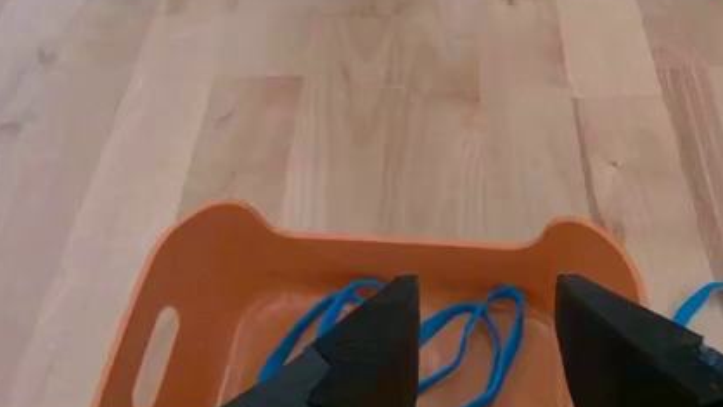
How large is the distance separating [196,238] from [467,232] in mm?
111

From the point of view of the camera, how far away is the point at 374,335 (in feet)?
0.253

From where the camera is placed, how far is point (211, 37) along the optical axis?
13.01 inches

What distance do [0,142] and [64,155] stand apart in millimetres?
37

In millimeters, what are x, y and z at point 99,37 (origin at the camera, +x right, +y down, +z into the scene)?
(-147, -95, 342)

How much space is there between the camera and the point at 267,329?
0.227 m

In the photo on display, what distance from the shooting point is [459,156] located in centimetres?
26.5

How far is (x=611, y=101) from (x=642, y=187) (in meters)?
0.053

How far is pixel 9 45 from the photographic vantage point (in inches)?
13.64

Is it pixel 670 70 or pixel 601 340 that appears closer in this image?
pixel 601 340

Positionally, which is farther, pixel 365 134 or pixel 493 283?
pixel 365 134

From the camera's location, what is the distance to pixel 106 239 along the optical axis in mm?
266

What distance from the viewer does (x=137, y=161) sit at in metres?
0.288

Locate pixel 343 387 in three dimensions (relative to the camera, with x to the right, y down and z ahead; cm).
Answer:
(-0.2, 2.1, 6.3)

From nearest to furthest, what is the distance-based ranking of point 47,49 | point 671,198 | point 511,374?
point 511,374, point 671,198, point 47,49

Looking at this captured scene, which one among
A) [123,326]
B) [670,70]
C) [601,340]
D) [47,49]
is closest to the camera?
[601,340]

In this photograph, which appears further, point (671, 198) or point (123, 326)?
point (671, 198)

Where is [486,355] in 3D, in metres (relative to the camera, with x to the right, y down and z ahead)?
(0.048, 0.058, 0.209)

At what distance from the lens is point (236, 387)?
0.216m

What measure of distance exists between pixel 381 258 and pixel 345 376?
5.70 inches

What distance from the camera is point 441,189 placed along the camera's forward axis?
0.839 ft

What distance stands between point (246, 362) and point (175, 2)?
23.2cm

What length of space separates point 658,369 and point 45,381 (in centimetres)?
23.7
